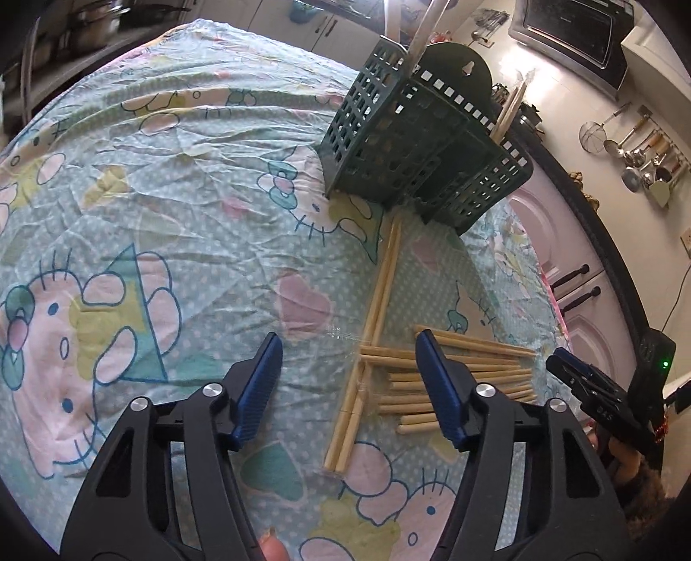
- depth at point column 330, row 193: 19.4 cm
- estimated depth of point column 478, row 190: 22.3 cm
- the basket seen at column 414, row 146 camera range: 17.2 cm
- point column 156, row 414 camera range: 6.2 cm
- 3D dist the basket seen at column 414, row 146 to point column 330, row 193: 7.2 cm
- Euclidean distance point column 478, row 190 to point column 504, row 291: 12.7 cm
